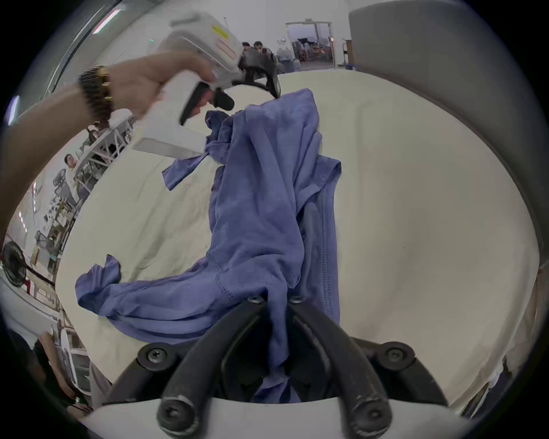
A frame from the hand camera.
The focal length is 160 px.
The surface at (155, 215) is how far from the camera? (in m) 0.221 m
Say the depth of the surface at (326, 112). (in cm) 29.5 cm
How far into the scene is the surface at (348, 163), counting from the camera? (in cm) 18.9 cm
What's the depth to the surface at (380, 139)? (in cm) 20.7 cm
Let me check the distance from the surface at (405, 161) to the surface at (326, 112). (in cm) 20.9 cm
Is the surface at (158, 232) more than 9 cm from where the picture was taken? yes
